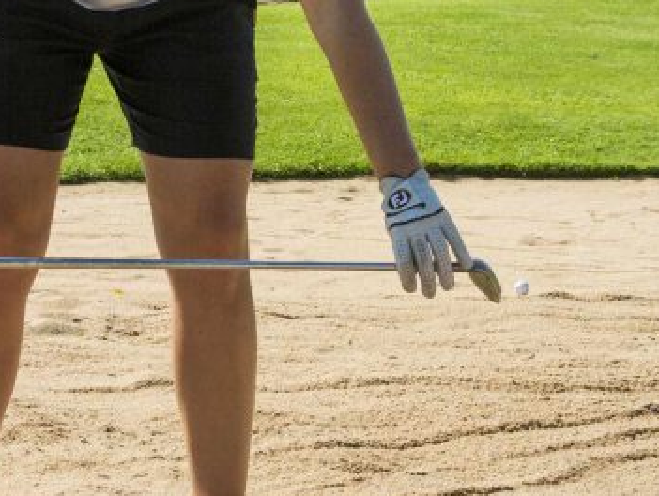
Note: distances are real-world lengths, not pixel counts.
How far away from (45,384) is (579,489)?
1850mm

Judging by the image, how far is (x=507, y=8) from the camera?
1899 centimetres

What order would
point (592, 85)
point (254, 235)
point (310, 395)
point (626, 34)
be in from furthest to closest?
1. point (626, 34)
2. point (592, 85)
3. point (254, 235)
4. point (310, 395)

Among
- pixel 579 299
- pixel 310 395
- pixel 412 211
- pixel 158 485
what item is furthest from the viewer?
pixel 579 299

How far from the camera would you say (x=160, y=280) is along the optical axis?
7634 millimetres

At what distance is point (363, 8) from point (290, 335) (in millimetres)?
3027

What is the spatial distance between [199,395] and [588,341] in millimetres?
2842

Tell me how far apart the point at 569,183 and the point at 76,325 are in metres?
5.32

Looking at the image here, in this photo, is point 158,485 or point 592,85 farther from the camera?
point 592,85

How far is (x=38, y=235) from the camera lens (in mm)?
3772

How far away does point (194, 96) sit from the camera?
3747 mm

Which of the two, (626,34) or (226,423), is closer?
(226,423)

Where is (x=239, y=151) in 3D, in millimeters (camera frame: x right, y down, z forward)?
(-194, -208, 3809)

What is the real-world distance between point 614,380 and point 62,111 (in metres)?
2.72

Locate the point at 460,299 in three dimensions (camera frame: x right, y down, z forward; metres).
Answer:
(0.52, 0.20, 7.05)

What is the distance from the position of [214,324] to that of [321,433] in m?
1.44

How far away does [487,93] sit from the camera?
14182mm

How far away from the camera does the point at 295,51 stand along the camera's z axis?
1587 centimetres

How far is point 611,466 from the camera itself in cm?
502

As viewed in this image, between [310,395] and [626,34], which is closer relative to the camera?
[310,395]

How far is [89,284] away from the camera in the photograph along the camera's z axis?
291 inches

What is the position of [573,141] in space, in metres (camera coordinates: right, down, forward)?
(1.67, -0.73, 12.28)

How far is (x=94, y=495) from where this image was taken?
4603mm
